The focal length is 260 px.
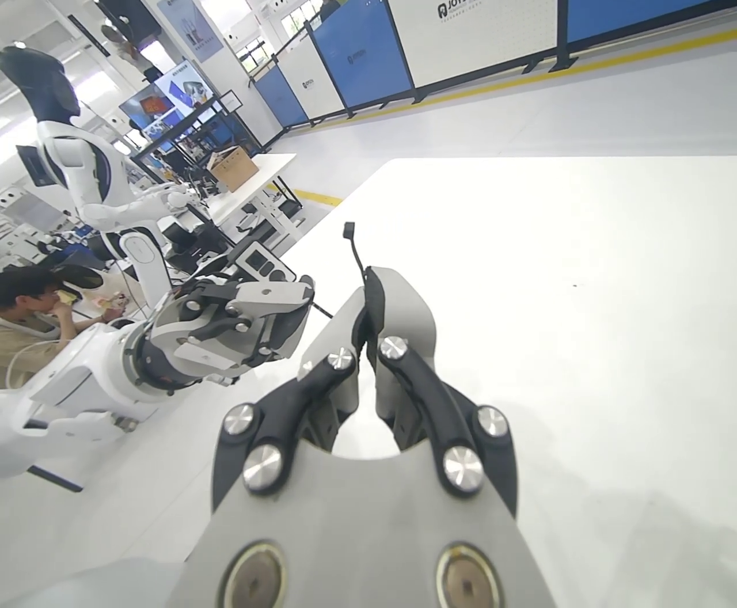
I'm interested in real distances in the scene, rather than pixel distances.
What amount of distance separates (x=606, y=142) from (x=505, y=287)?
1506 mm

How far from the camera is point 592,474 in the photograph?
19.3cm

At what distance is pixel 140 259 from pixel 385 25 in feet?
9.247

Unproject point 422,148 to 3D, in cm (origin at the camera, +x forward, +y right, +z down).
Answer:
(208.7, 28.7, -111.8)

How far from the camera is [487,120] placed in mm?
1872

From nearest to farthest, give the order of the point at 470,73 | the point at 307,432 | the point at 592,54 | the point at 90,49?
the point at 307,432, the point at 592,54, the point at 470,73, the point at 90,49

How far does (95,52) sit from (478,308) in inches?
206.04

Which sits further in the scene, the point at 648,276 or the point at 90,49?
the point at 90,49

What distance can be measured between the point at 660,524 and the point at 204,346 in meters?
0.325

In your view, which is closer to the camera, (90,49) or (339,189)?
(339,189)

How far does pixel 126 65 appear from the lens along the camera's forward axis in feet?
10.335

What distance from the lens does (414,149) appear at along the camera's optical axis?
214.9cm

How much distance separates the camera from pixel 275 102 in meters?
4.215

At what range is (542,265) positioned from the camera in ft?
1.008

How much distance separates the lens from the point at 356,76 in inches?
117.18

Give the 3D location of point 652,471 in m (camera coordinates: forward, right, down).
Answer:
(0.180, 0.186, 0.132)

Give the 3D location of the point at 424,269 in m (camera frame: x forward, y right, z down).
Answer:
(0.389, 0.055, -0.023)

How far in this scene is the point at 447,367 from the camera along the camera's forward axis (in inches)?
11.42

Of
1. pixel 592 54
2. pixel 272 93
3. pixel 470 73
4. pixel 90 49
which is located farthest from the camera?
pixel 272 93

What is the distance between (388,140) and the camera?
2.514 m

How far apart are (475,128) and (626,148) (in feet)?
3.236

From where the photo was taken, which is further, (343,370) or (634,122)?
(634,122)
